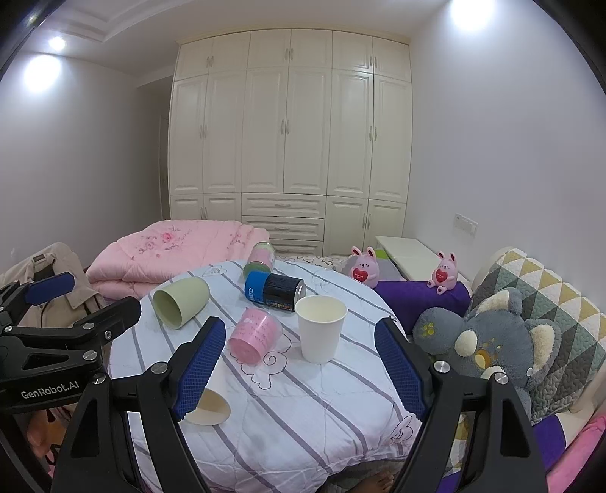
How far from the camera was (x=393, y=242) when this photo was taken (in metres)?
1.706

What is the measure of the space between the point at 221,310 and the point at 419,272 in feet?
3.699

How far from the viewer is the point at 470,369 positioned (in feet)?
1.643

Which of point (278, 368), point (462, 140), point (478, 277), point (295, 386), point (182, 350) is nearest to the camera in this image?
point (182, 350)

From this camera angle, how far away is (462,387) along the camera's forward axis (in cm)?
6.1

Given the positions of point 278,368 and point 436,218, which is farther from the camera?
point 436,218

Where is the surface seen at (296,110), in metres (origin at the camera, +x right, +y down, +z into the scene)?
(-0.016, -1.320, 1.771)

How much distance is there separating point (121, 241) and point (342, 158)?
1844mm

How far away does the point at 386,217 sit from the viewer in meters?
2.114

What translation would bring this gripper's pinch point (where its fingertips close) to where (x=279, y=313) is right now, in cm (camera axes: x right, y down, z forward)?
(-3.8, 6.6, 31.0)

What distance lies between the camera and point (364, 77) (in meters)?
1.607

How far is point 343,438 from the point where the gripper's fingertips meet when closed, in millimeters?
195

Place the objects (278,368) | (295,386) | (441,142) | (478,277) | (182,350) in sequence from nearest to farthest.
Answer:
(182,350)
(295,386)
(278,368)
(478,277)
(441,142)

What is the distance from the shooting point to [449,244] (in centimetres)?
133.0

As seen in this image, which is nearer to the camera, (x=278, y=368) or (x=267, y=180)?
(x=278, y=368)

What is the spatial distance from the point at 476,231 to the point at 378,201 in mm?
1124

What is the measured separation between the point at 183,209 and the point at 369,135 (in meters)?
1.928

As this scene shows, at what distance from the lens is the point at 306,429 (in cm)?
21.8

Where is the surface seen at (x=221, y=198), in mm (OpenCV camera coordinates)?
(-735, -588, 2090)

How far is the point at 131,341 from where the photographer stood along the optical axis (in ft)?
1.020

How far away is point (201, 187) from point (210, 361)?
2283 millimetres

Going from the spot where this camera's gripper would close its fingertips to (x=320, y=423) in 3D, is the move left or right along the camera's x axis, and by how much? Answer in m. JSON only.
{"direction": "right", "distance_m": 0.024}

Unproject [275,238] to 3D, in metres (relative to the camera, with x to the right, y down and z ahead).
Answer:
(-0.223, -0.202, 2.214)

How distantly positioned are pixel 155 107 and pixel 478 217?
4.188 m

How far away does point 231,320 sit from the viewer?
0.412 meters

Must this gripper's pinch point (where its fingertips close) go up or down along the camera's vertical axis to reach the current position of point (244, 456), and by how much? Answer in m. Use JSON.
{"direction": "down", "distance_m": 0.174}

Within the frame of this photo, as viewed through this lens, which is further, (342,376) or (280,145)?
(280,145)
